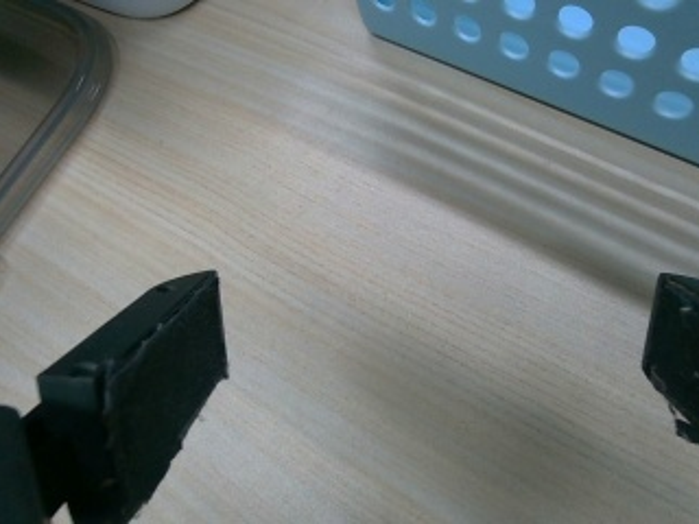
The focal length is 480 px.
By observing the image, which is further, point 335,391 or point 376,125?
point 376,125

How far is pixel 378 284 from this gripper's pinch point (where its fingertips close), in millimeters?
33

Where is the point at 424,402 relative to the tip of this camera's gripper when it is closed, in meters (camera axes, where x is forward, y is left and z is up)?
(0.019, -0.002, -0.033)

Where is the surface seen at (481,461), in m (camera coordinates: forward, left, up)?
(0.122, -0.035, -0.053)

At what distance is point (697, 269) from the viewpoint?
0.404 ft

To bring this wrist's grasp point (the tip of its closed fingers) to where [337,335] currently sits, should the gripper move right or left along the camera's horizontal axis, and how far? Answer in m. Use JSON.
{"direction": "left", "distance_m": 0.022}

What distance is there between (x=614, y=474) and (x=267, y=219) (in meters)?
0.12

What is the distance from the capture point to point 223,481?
0.14 metres

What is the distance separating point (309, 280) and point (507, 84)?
0.09 m

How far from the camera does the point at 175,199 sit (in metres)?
0.17

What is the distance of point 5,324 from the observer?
169 millimetres

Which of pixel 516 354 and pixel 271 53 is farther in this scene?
pixel 271 53

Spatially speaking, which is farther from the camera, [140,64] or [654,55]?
[140,64]

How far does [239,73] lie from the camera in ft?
0.59

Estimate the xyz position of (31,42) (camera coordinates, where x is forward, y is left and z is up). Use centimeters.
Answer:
(20.8, 13.2, 9.1)

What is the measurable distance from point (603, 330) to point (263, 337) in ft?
0.32

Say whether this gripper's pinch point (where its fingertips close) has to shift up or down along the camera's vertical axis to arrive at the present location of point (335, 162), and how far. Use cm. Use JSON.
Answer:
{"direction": "up", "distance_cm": 3.9}

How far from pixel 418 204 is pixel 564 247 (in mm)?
46

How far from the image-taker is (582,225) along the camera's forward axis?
13.4cm

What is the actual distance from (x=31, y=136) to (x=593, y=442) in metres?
0.22

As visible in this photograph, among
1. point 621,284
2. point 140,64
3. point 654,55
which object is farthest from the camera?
point 140,64

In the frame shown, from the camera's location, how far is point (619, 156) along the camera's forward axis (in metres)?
0.14

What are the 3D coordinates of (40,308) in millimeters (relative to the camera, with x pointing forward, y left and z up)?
(168, 103, -16)

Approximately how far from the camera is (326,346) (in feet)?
0.46

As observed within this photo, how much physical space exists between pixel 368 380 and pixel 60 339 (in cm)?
10.3

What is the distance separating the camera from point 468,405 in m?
0.13

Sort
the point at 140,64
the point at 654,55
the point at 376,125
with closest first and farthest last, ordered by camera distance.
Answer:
the point at 654,55 < the point at 376,125 < the point at 140,64
